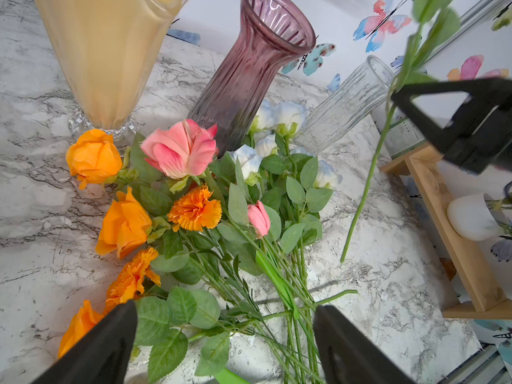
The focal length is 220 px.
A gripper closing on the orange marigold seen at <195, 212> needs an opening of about 5.7 centimeters.
